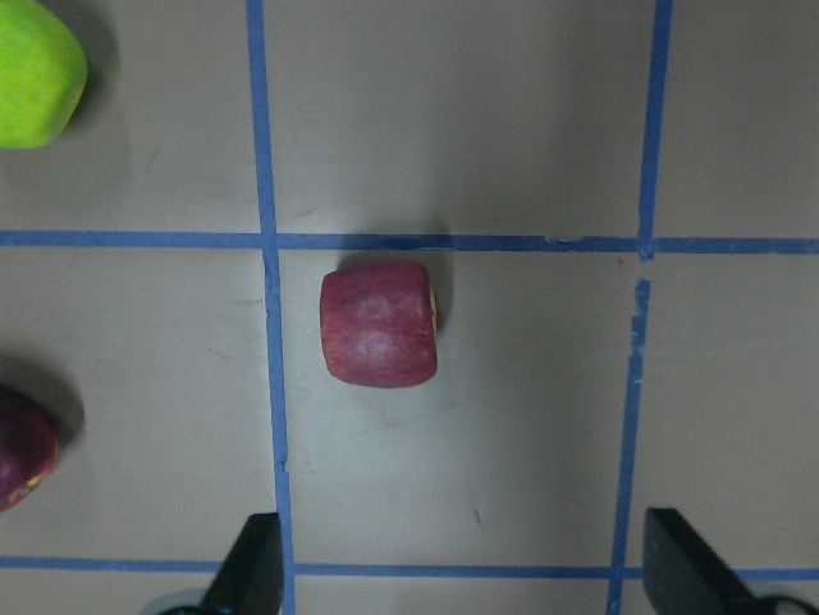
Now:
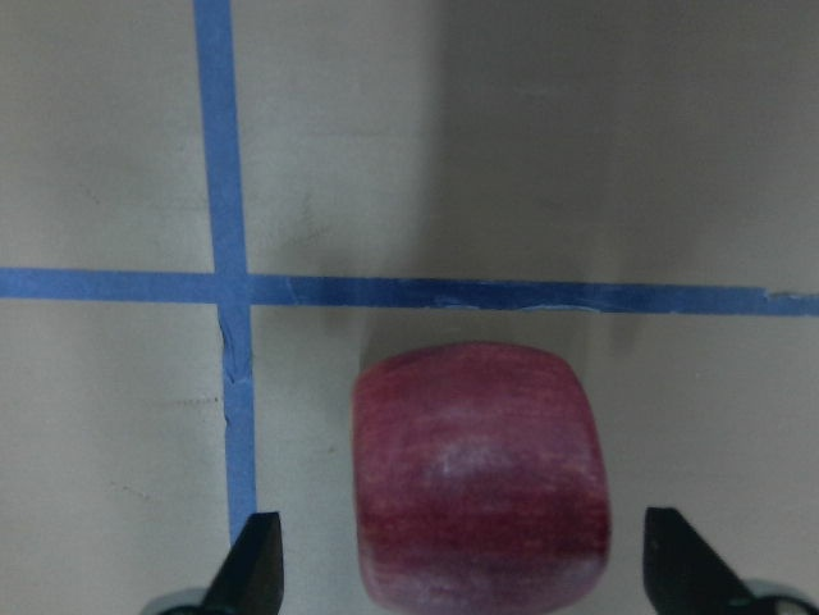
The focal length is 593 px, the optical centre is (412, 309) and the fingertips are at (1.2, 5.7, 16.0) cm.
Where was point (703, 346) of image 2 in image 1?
[515, 269]
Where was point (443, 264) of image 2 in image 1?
[373, 226]
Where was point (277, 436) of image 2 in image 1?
[292, 321]
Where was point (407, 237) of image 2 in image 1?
[354, 212]
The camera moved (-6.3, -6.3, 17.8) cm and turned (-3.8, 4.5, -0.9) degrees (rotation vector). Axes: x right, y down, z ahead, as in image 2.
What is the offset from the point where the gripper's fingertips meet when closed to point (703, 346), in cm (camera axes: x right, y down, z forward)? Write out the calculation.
In image 1: (515, 269)
Lens distortion: small
Corrected for the turn = (515, 269) rotated by (3.8, -4.5, 0.9) degrees = (469, 231)
Disparity in x = 469 - 703 = -234 px
Pixels from centre = 469 - 412 = 57 px
Depth = (focal length * move right - pixels from centre * move ahead) / disparity = (593 * (-6.3) - 57 * 17.8) / (-234) = (-3735.9 - 1014.6) / (-234) = -4750.5 / (-234) = 20.3 cm
Right of the camera = (x - centre x) * depth / focal length = (703 - 412) * 20.3 / 593 = 10.0 cm
Down from the camera = (y - centre y) * depth / focal length = (346 - 309) * 20.3 / 593 = 1.3 cm
From the fingertips = (right, down, depth) - fingertips = (10.0, 1.3, 20.3) - (1.2, 5.7, 16.0) = (8.8, -4.4, 4.3) cm
Would the fingertips close on that exact spot? no
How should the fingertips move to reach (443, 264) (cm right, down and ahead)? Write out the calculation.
In image 1: (373, 226)
Lens distortion: small
Corrected for the turn = (373, 226) rotated by (3.8, -4.5, 0.9) degrees = (327, 184)
Disparity in x = 327 - 443 = -116 px
Pixels from centre = 327 - 412 = -85 px
Depth = (focal length * move right - pixels from centre * move ahead) / disparity = (593 * (-6.3) - (-85) * 17.8) / (-116) = (-3735.9 - (-1513)) / (-116) = -2222.9 / (-116) = 19.2 cm
Right of the camera = (x - centre x) * depth / focal length = (443 - 412) * 19.2 / 593 = 1.0 cm
Down from the camera = (y - centre y) * depth / focal length = (264 - 309) * 19.2 / 593 = -1.5 cm
From the fingertips = (right, down, depth) - fingertips = (1.0, -1.5, 19.2) - (1.2, 5.7, 16.0) = (-0.2, -7.2, 3.2) cm
Would the fingertips close on that exact spot? no
